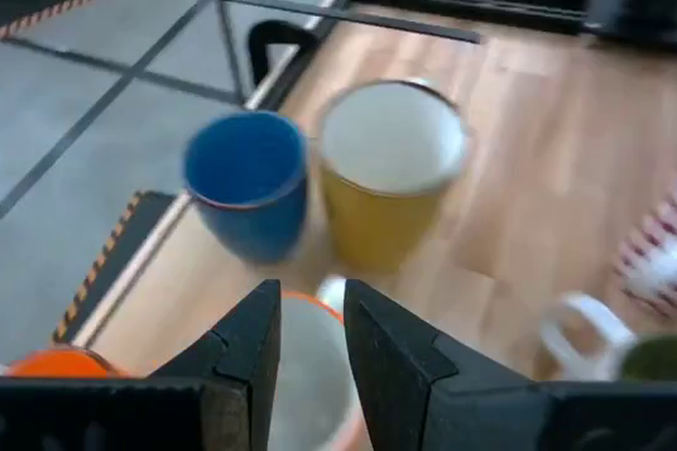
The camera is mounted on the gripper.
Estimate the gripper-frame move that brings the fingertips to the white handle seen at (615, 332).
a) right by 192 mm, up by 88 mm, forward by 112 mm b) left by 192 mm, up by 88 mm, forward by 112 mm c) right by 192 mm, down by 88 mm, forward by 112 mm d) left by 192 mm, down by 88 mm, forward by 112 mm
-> c
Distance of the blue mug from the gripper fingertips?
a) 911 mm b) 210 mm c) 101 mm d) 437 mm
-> b
